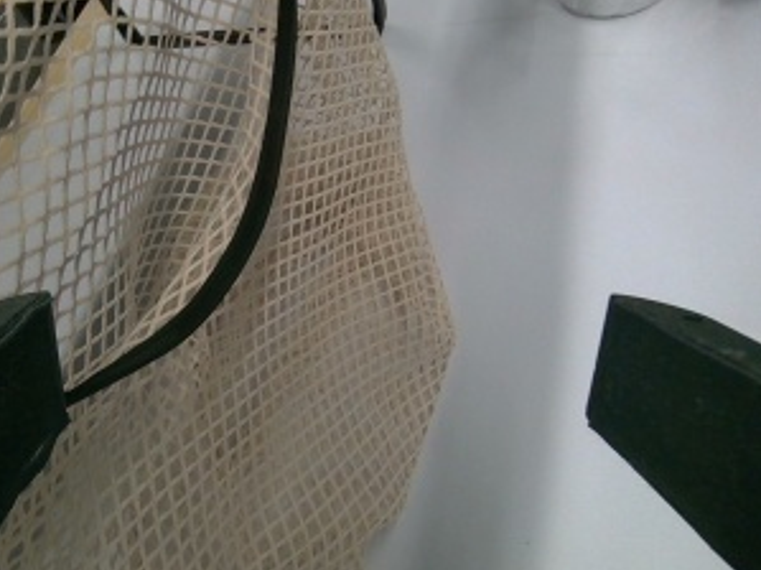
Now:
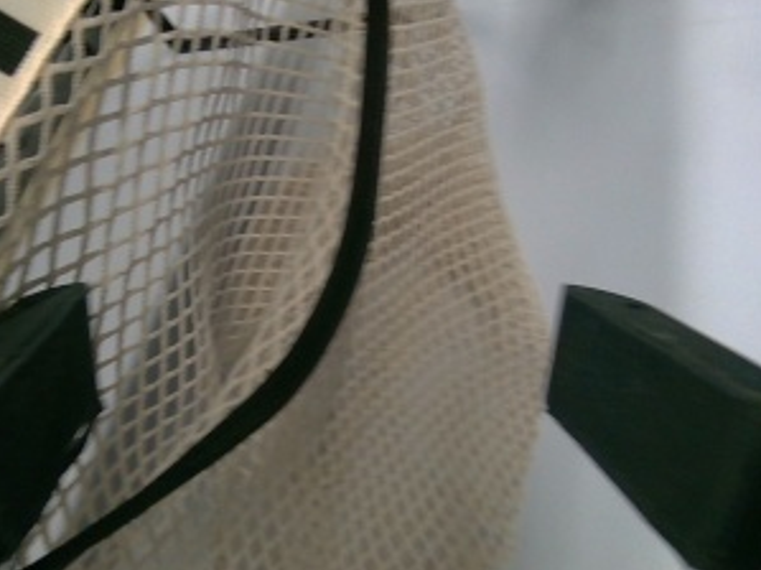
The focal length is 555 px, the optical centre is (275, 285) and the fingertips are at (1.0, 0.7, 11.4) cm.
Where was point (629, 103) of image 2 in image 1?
[536, 121]
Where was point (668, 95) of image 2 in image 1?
[568, 116]
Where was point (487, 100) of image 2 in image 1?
[401, 105]
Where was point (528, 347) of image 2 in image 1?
[437, 336]
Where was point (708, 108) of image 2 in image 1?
[601, 129]
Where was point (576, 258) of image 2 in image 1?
[484, 257]
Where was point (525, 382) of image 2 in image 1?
[433, 367]
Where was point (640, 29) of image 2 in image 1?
[549, 56]
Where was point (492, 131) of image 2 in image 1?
[405, 135]
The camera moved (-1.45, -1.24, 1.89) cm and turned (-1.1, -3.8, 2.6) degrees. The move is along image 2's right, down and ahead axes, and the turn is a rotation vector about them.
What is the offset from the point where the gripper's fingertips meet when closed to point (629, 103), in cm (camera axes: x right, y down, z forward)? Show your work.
In image 1: (536, 121)
Lens distortion: small
Without the rotation = (536, 121) rotated by (1.1, 3.8, -2.6) degrees = (576, 90)
Shift in x = 576 − 629 = -53 px
Pixels from centre = 576 − 275 = 301 px
Depth = (focal length × move right − pixels from centre × move ahead) ÷ shift = (555 × (-1.45) − 301 × 1.89) ÷ (-53) = (-804.75 − 568.89) ÷ (-53) = -1373.64 ÷ (-53) = 25.9 cm
Right of the camera ≈ 16.8 cm
Down from the camera ≈ -8.6 cm
Offset = (right, down, depth) − fingertips = (16.8, -8.6, 25.9) − (1.0, 0.7, 11.4) = (15.8, -9.3, 14.5) cm
Would closing now pinch that exact spot? no
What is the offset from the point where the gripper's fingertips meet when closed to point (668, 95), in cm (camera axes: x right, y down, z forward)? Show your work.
In image 1: (568, 116)
Lens distortion: small
Without the rotation = (568, 116) rotated by (1.1, 3.8, -2.6) degrees = (610, 83)
Shift in x = 610 − 668 = -58 px
Pixels from centre = 610 − 275 = 335 px
Depth = (focal length × move right − pixels from centre × move ahead) ÷ shift = (555 × (-1.45) − 335 × 1.89) ÷ (-58) = (-804.75 − 633.15) ÷ (-58) = -1437.9 ÷ (-58) = 24.8 cm
Right of the camera ≈ 17.8 cm
Down from the camera ≈ -8.6 cm
Offset = (right, down, depth) − fingertips = (17.8, -8.6, 24.8) − (1.0, 0.7, 11.4) = (16.8, -9.3, 13.4) cm
Would closing now pinch that exact spot? no
